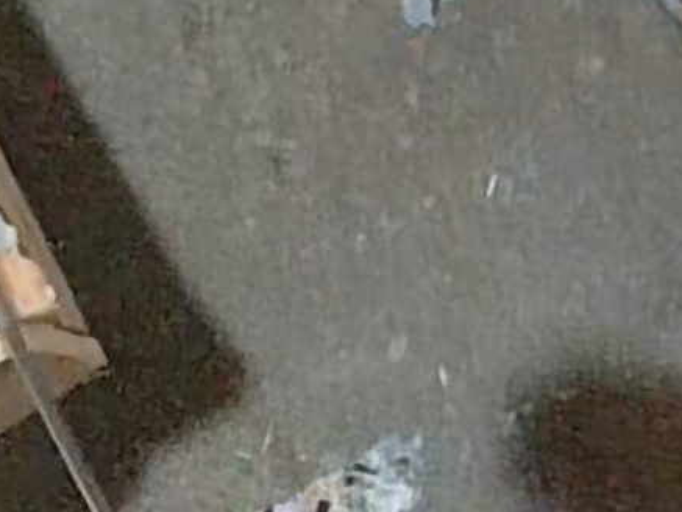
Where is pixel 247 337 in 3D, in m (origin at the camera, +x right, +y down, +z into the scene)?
(-0.047, 0.041, 0.558)

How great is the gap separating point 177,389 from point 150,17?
0.625 feet

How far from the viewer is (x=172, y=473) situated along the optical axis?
551 millimetres

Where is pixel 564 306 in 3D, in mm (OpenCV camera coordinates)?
(109, 25, 553)

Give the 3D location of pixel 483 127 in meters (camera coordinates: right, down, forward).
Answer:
(0.071, -0.064, 0.560)

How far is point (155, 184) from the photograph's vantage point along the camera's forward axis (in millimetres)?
563

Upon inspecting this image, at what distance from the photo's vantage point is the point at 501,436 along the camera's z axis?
0.55m

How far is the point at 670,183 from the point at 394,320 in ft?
0.50

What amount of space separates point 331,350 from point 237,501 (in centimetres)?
8.7

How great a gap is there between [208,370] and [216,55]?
0.16 m

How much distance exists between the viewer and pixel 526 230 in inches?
21.90

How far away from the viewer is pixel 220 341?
55.8 centimetres

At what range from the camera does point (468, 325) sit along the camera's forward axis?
553mm

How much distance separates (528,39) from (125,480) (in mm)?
296

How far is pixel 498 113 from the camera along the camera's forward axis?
0.56 m

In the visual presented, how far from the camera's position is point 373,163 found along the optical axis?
56.1cm

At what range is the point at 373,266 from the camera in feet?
1.83

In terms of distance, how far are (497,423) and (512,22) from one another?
0.20 meters
